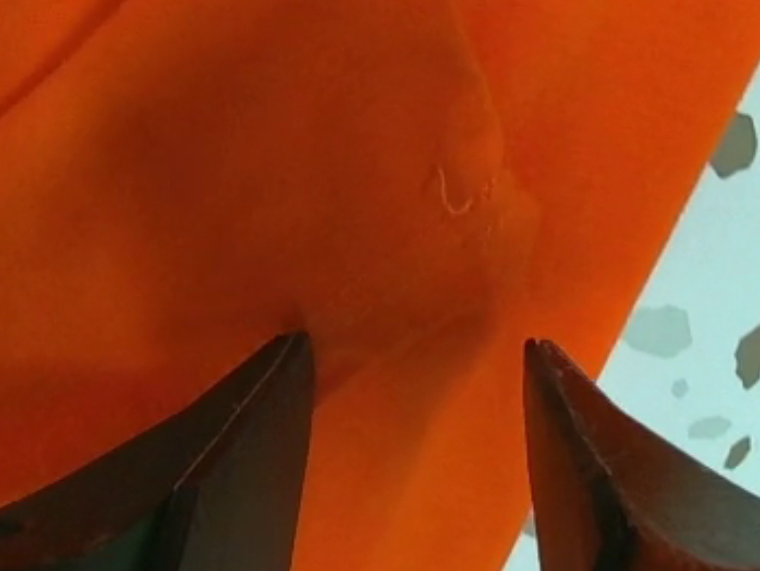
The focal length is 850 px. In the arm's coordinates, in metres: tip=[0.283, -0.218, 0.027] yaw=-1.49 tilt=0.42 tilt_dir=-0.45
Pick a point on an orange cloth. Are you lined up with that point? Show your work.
Orange cloth: pixel (199, 18)
Where the gripper would land: (408, 328)
Gap right in the image ≈ -0.030 m
Gap up in the image ≈ 0.058 m
Image right, in the arm's axes = (cos(yaw), sin(yaw)) = (cos(-1.49), sin(-1.49)) = (0.081, -0.997)
Image up, in the arm's axes = (-sin(yaw), cos(yaw)) = (0.997, 0.081)
Move = gap right × image right + gap up × image up = -0.030 × (0.081, -0.997) + 0.058 × (0.997, 0.081) = (0.055, 0.035) m
Target = tip + move = (0.283, -0.218) + (0.055, 0.035) = (0.338, -0.183) m
Length of the move = √(0.055² + 0.035²) = 0.065 m
Lined up (within 0.02 m)? 0.065 ≥ 0.02, so no
